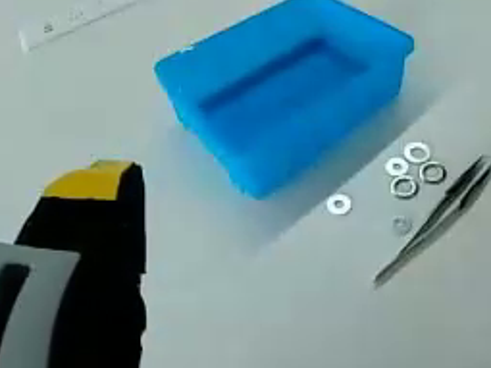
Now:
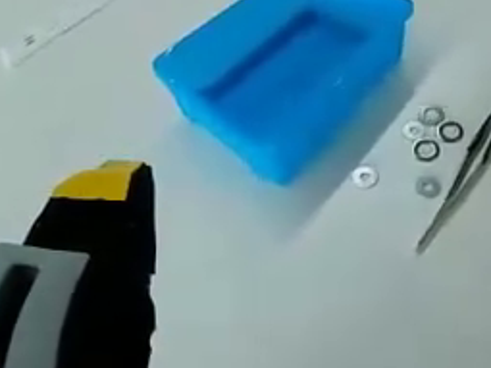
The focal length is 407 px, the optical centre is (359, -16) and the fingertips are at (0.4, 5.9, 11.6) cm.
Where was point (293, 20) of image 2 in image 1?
[300, 44]
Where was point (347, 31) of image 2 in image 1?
[348, 61]
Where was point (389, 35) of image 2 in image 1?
[388, 70]
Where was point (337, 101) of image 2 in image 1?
[327, 127]
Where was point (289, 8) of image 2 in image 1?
[298, 32]
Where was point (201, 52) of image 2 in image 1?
[204, 63]
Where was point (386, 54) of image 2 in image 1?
[382, 88]
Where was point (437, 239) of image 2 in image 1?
[399, 274]
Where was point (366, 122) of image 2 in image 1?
[352, 152]
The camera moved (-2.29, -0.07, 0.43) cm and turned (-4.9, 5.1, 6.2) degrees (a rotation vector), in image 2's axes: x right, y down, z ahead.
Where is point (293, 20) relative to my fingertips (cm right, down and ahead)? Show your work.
Match in image 1: (300, 44)
Lens distortion: small
Corrected for the turn = (300, 44) rotated by (4.9, -5.1, -6.2) degrees = (268, 18)
Disparity in x = 268 - 293 = -25 px
Pixels from centre = 268 - 359 = -91 px
Depth = (focal length * move right - pixels from centre * move ahead) / disparity = (407 * (-2.29) - (-91) * 0.43) / (-25) = (-932.03 - (-39.13)) / (-25) = -892.9 / (-25) = 35.7 cm
Right of the camera = (x - centre x) * depth / focal length = (293 - 359) * 35.7 / 407 = -5.8 cm
Down from the camera = (y - centre y) * depth / focal length = (20 - (-16)) * 35.7 / 407 = 3.2 cm
From the fingertips = (right, down, depth) - fingertips = (-5.8, 3.2, 35.7) - (0.4, 5.9, 11.6) = (-6.2, -2.7, 24.1) cm
Between the fingers? no
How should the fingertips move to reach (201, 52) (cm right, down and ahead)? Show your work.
Match in image 1: (204, 63)
Lens distortion: noticeable, but triangulation still works here
Corrected for the turn = (204, 63) rotated by (4.9, -5.1, -6.2) degrees = (172, 48)
Disparity in x = 172 - 201 = -29 px
Pixels from centre = 172 - 359 = -187 px
Depth = (focal length * move right - pixels from centre * move ahead) / disparity = (407 * (-2.29) - (-187) * 0.43) / (-29) = (-932.03 - (-80.41)) / (-29) = -851.62 / (-29) = 29.4 cm
Right of the camera: about -12.2 cm
Down from the camera: about 5.3 cm
From the fingertips = (right, down, depth) - fingertips = (-12.2, 5.3, 29.4) - (0.4, 5.9, 11.6) = (-12.6, -0.6, 17.8) cm
Between the fingers? no
